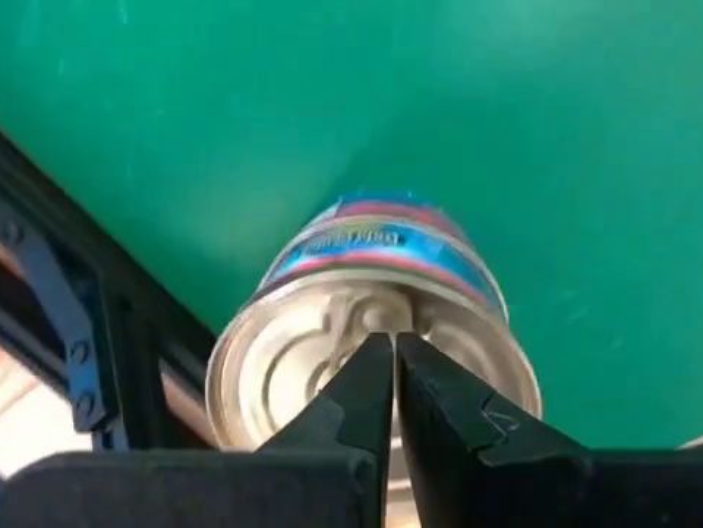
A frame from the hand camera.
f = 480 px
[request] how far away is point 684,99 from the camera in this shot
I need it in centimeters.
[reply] 15.7 centimeters.
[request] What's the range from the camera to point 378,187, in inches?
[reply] 7.2 inches.
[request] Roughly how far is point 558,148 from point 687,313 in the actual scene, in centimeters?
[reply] 8.9 centimeters.
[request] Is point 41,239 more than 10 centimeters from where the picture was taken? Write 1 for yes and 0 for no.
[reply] 1
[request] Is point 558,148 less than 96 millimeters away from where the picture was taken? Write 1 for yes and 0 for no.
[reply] 0
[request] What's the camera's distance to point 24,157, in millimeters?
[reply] 193 millimeters.
